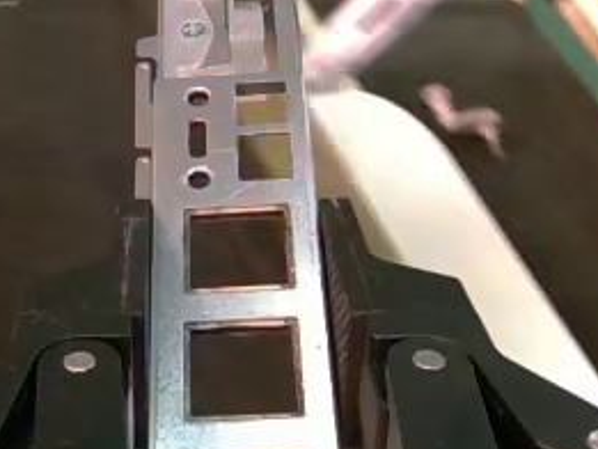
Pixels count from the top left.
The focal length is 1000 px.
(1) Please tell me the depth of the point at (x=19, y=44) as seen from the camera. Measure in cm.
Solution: 34 centimeters
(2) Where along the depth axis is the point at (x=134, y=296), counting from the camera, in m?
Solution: 0.14 meters
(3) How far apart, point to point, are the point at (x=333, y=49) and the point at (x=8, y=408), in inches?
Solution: 17 inches
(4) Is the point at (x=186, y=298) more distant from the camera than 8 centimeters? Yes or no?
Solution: yes
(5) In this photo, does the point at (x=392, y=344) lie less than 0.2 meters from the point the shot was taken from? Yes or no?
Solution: yes
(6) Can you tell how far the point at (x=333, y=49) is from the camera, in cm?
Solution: 53 centimeters
